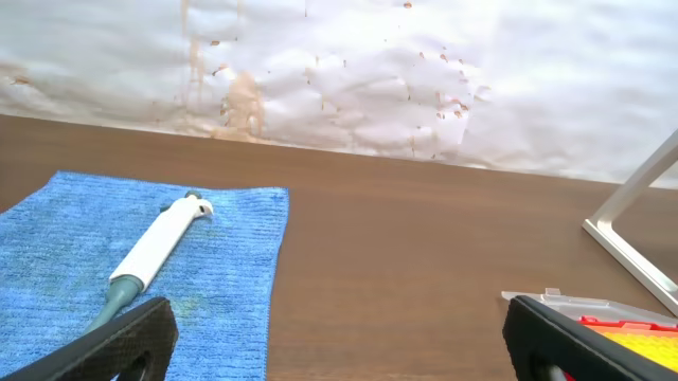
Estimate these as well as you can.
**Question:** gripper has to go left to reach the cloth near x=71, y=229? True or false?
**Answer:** true

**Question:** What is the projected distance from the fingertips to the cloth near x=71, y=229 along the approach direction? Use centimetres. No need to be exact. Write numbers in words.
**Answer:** twenty-one centimetres

